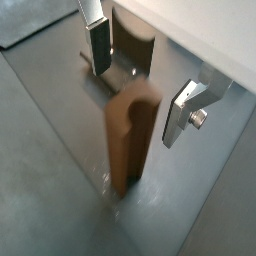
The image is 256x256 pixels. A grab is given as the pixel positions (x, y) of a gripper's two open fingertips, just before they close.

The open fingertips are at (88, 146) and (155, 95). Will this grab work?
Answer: Yes

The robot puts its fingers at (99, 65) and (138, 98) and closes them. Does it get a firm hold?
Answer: No

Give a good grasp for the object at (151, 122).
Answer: [[109, 96], [150, 172]]

